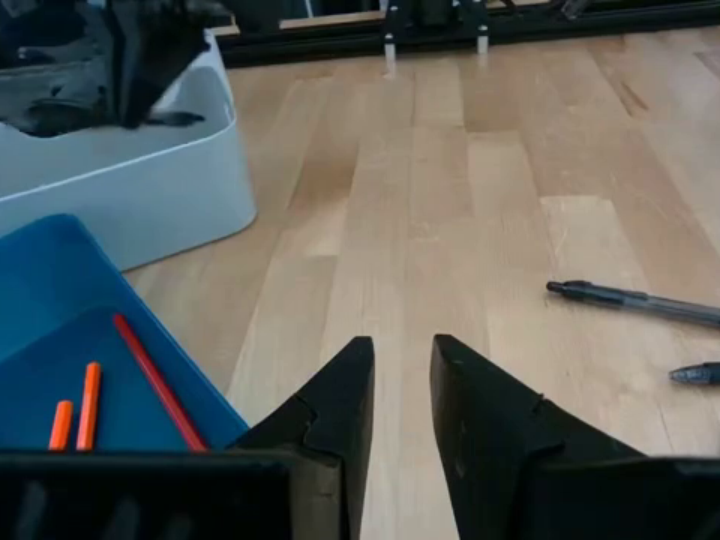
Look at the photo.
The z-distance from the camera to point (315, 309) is 29.8 cm.
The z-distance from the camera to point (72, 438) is 24.9 cm.
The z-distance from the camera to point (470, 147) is 41.2 cm.
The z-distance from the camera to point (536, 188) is 35.9 cm.
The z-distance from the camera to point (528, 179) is 36.9 cm.
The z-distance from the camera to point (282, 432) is 6.3 cm.
